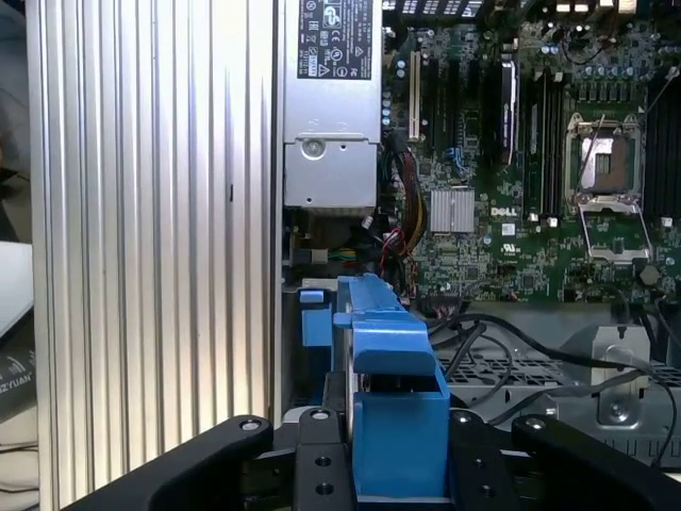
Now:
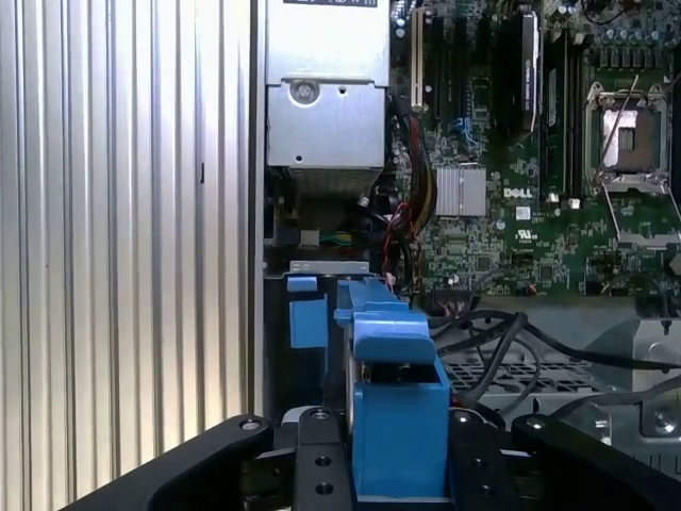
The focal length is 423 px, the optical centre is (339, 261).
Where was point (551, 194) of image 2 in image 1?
[531, 214]
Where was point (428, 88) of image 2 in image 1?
[424, 122]
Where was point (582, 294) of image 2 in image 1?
[560, 300]
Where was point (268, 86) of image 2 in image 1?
[285, 144]
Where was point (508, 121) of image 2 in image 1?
[491, 153]
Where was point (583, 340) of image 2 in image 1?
[558, 341]
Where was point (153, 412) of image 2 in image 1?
[191, 395]
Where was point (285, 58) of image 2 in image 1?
[298, 121]
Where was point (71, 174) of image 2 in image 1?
[123, 195]
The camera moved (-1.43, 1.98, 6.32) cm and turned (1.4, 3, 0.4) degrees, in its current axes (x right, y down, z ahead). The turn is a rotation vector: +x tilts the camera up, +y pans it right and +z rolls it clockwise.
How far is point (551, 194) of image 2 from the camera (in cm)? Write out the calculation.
Match in image 1: (531, 214)
Lens distortion: small
Corrected for the turn = (531, 214) rotated by (-1.4, -3, -0.4) degrees = (504, 224)
Disparity in x = 504 - 551 = -47 px
Pixels from centre = 504 - 339 = 165 px
Depth = (focal length * move right - pixels from centre * move ahead) / disparity = (423 * (-1.43) - 165 * 6.32) / (-47) = (-604.89 - 1042.8) / (-47) = -1647.69 / (-47) = 35.1 cm
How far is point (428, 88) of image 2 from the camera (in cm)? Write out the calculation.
Match in image 1: (424, 122)
Lens distortion: small
Corrected for the turn = (424, 122) rotated by (-1.4, -3, -0.4) degrees = (400, 134)
Disparity in y = 134 - 88 = 46 px
Pixels from centre = 134 - 261 = -127 px
Depth = (focal length * move down - pixels from centre * move ahead) / disparity = (423 * 1.98 - (-127) * 6.32) / 46 = (837.54 - (-802.64)) / 46 = 1640.18 / 46 = 35.7 cm
